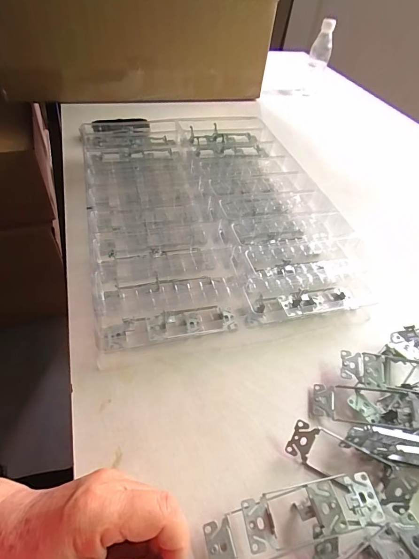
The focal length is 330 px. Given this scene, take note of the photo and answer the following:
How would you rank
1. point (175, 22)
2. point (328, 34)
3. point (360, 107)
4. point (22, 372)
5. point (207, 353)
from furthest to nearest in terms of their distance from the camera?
point (22, 372)
point (360, 107)
point (328, 34)
point (175, 22)
point (207, 353)

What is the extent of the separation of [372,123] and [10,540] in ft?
3.643

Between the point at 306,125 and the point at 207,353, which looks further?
the point at 306,125

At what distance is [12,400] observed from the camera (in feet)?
4.010

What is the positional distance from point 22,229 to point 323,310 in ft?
2.854

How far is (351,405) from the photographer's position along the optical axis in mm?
324

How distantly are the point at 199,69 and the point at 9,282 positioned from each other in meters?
0.859

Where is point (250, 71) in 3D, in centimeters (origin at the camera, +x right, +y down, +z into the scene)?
(10.4, -52.3, 81.9)

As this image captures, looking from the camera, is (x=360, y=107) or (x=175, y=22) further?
(x=360, y=107)

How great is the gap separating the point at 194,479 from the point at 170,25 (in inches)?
24.80

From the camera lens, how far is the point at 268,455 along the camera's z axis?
0.298 meters

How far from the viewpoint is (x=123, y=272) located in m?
0.414

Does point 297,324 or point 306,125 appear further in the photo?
point 306,125

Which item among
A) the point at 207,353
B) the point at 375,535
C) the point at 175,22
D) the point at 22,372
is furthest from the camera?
the point at 22,372

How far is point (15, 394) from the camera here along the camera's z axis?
122.4 centimetres

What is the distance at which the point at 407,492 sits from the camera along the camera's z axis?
27.2cm

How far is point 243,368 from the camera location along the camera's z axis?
0.354 metres

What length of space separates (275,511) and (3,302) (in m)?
1.124

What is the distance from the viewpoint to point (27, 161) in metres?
0.752

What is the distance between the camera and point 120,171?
52.1cm

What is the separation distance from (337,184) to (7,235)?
34.72 inches

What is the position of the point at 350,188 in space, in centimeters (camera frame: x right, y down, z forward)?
(27.0, -17.5, 62.4)

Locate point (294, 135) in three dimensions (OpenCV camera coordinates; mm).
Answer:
(225, -381, 860)
